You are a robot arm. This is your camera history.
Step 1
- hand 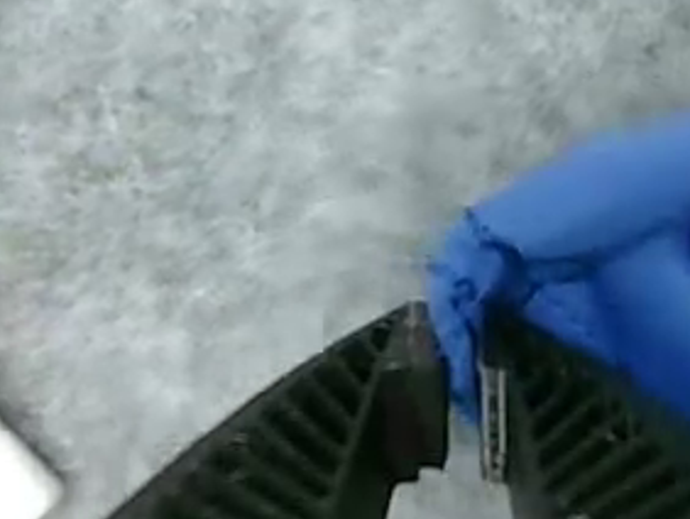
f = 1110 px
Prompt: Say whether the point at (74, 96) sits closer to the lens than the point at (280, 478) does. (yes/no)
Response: no

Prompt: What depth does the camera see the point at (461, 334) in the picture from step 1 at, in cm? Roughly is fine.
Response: 12 cm

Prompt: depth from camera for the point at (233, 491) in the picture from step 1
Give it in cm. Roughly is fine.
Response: 10 cm

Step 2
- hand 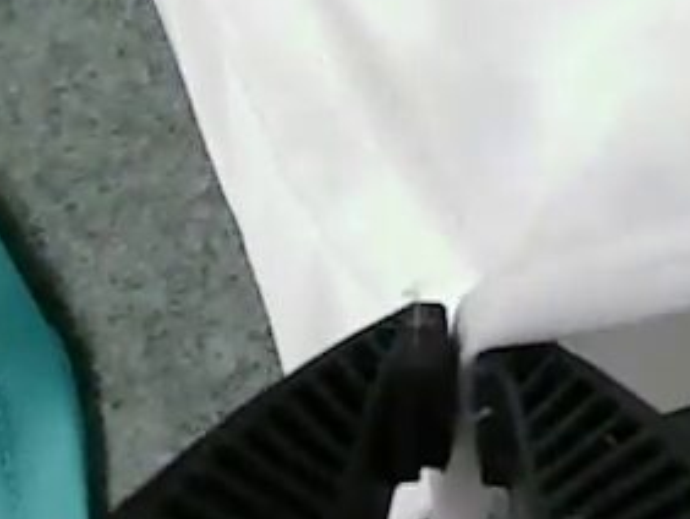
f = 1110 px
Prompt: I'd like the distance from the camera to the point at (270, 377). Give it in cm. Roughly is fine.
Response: 17 cm

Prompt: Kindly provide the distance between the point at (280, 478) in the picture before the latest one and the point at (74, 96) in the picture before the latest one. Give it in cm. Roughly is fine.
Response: 5 cm

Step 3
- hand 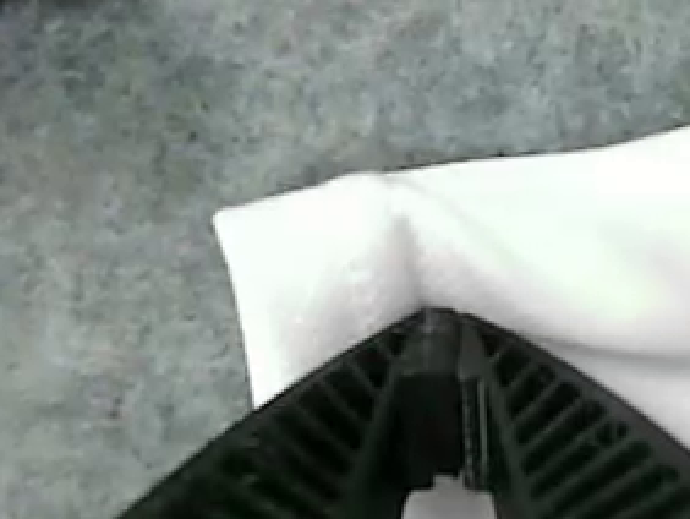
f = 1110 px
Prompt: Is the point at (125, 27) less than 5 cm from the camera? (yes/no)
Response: no

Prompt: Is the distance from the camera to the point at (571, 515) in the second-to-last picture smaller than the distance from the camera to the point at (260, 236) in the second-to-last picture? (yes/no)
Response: yes

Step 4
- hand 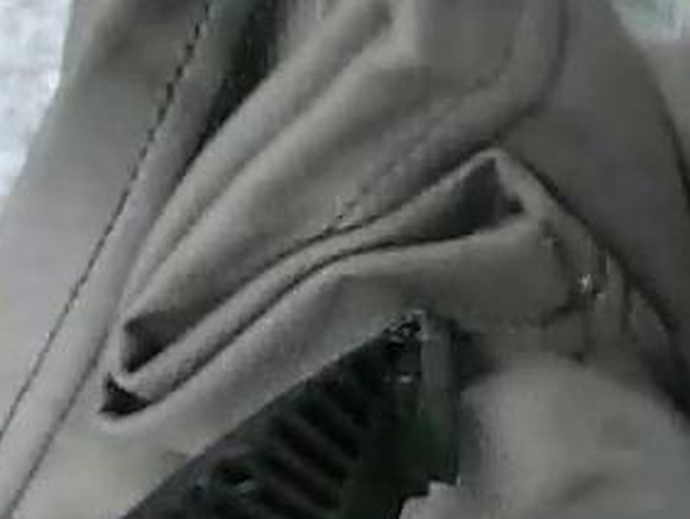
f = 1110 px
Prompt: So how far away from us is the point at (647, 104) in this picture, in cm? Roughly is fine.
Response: 12 cm

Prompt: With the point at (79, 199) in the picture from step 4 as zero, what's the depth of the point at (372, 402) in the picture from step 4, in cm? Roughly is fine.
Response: -3 cm

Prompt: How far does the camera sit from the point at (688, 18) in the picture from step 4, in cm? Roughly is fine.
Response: 13 cm

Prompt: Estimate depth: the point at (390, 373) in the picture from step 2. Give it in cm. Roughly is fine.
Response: 11 cm

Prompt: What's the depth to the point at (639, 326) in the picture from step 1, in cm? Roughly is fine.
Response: 12 cm

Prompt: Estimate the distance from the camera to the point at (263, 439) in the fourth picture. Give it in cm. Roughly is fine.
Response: 11 cm

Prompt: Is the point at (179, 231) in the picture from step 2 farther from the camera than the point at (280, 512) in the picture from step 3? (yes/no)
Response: yes

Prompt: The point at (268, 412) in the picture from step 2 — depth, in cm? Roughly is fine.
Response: 11 cm

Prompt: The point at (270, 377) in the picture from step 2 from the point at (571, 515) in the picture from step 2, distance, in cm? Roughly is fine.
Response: 8 cm

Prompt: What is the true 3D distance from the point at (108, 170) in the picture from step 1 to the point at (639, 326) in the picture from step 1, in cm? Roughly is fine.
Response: 6 cm

